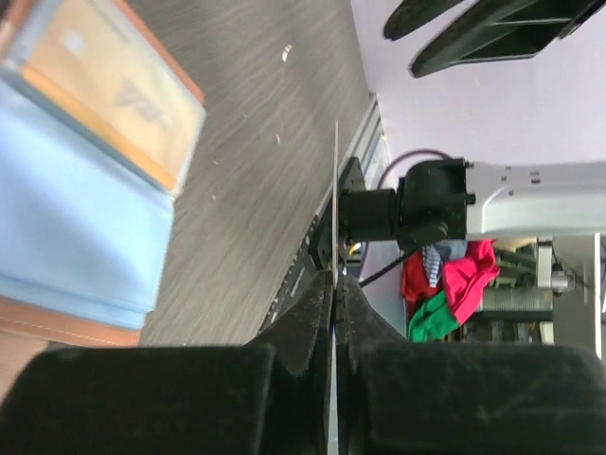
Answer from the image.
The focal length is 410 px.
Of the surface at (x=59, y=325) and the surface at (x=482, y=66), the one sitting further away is the surface at (x=482, y=66).
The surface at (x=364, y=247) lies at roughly 22 inches from the camera.
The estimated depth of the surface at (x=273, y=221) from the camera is 14 inches.
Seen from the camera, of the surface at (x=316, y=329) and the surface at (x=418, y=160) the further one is the surface at (x=418, y=160).
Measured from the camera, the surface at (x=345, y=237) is 18 inches away.
